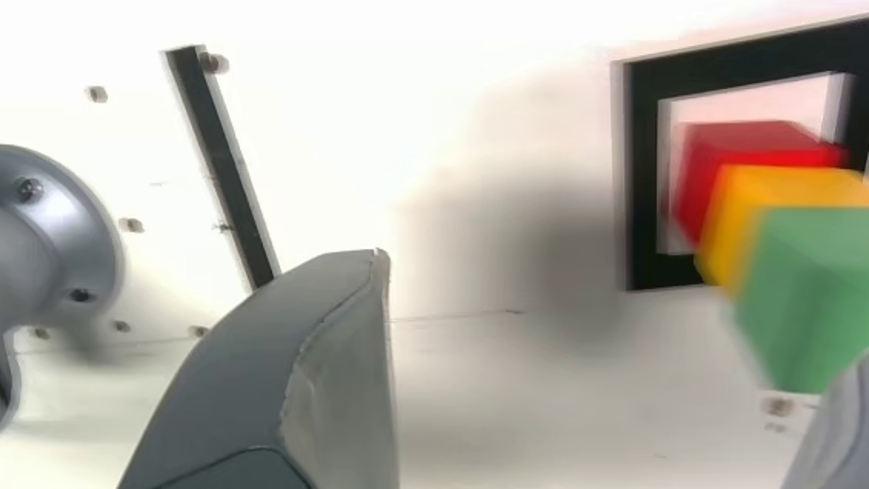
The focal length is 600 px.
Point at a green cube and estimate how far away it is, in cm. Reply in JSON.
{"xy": [805, 306], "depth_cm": 15.7}
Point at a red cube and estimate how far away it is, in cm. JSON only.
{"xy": [737, 142], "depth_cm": 22.1}
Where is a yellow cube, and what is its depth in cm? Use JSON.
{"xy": [749, 191], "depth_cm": 19.4}
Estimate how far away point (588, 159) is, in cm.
26.0
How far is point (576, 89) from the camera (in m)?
0.246
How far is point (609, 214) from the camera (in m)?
0.271
